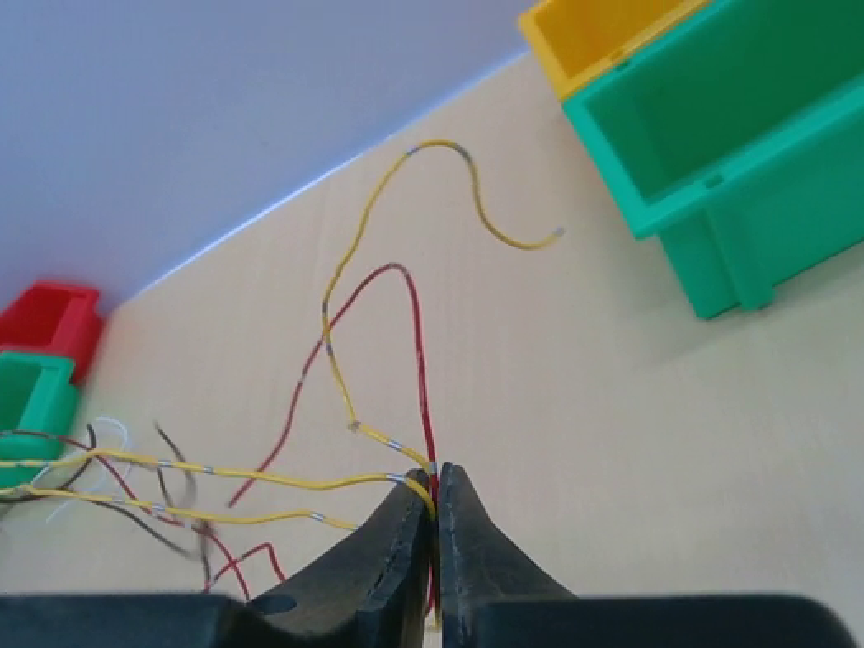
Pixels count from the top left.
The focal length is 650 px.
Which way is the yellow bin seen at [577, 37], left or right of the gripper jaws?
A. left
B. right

B. right

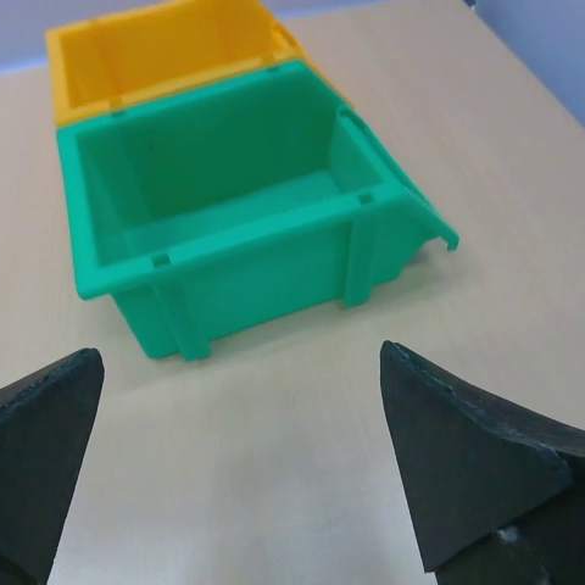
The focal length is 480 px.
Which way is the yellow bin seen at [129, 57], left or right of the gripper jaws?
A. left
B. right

A. left

